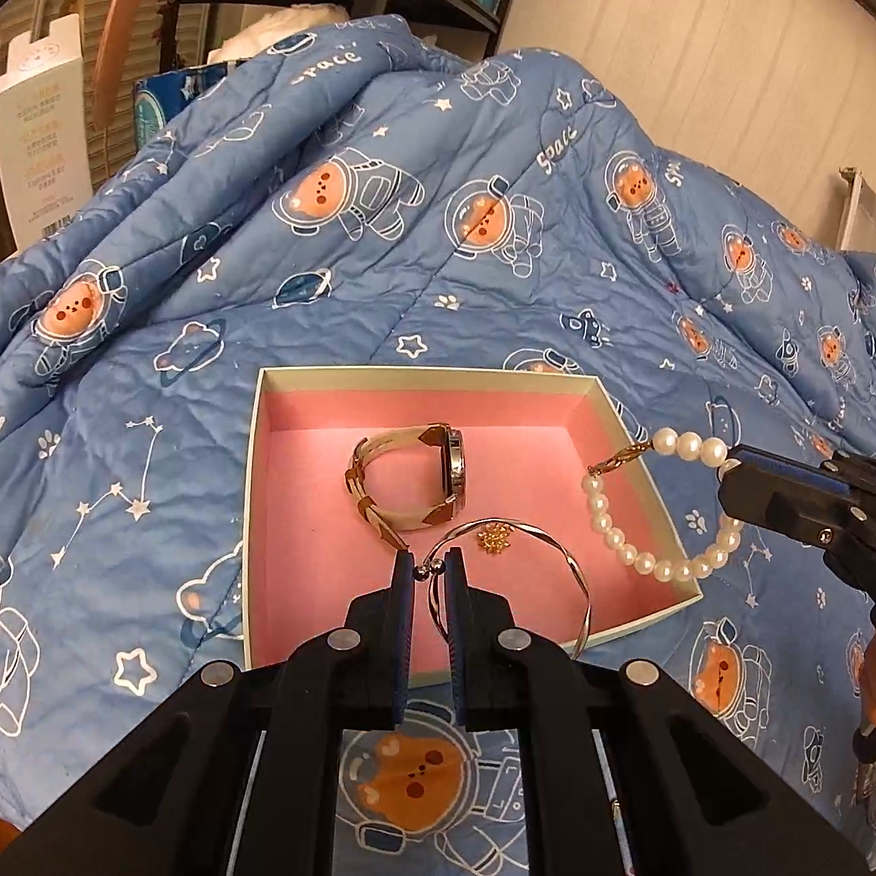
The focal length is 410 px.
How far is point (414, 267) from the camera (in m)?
0.329
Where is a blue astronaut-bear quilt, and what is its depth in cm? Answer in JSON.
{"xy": [366, 196], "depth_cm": 26.8}
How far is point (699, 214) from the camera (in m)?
0.377
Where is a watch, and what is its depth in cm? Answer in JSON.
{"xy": [441, 436], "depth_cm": 22.3}
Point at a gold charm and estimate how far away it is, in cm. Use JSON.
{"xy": [494, 536], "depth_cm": 21.7}
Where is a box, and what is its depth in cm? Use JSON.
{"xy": [532, 430], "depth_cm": 27.4}
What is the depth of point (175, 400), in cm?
22.0
